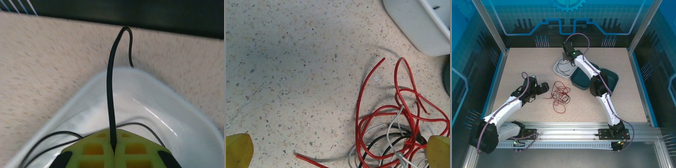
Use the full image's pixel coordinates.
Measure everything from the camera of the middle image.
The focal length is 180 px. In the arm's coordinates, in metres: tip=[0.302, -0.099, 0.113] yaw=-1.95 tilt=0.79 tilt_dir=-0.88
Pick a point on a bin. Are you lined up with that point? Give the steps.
Bin: pixel (412, 26)
Where the gripper would land if lowered straight down: (297, 129)
Offset right in the image ≈ 0.144 m
Offset up in the image ≈ 0.134 m
Image right, in the arm's axes = (cos(yaw), sin(yaw)) = (cos(-1.95), sin(-1.95)) = (-0.370, -0.929)
Image up, in the arm's axes = (-sin(yaw), cos(yaw)) = (0.929, -0.370)
Move = offset right × image right + offset up × image up = 0.144 × (-0.370, -0.929) + 0.134 × (0.929, -0.370) = (0.071, -0.183) m
Goal = tip + move = (0.302, -0.099) + (0.071, -0.183) = (0.373, -0.282) m
Distance to move = √(0.071² + (-0.183)²) = 0.196 m
Lined up (within 0.02 m)? 0.196 ≥ 0.02, so no
